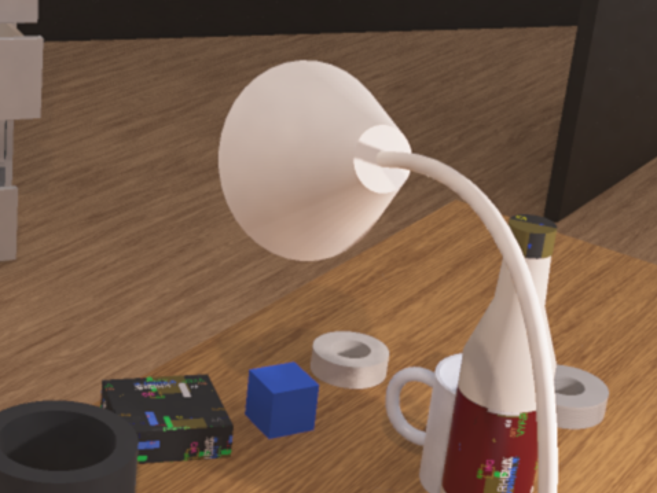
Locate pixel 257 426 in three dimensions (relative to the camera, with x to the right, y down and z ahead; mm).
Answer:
(-52, 132, 1167)

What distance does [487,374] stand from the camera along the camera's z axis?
98.6 cm

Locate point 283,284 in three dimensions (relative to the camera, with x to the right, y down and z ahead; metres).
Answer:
(-0.081, 0.070, 2.883)

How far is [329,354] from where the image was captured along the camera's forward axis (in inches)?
49.02

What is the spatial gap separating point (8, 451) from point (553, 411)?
40.6cm

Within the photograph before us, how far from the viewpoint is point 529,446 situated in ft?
3.309

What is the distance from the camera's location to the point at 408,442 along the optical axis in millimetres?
1171

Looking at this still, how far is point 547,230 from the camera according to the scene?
0.966 meters

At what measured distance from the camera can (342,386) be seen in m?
1.238

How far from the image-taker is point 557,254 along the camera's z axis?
5.022 feet

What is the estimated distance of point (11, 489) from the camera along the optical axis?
991 mm

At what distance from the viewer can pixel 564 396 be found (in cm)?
122.4

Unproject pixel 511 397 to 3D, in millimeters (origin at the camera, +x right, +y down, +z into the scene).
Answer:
(114, 94, 987)
